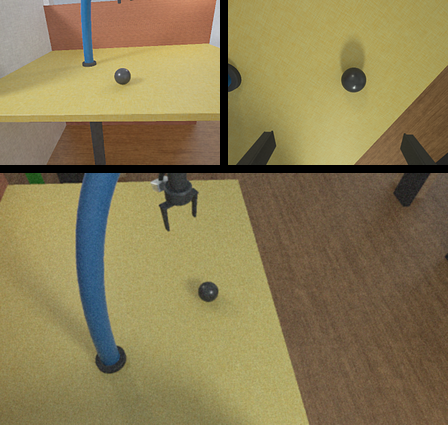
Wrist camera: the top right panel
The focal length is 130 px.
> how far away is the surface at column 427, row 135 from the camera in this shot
163.2 centimeters.
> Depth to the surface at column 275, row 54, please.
39.6 centimeters.
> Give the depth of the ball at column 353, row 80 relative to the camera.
35.8 centimeters.
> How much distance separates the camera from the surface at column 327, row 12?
36.3 centimeters.
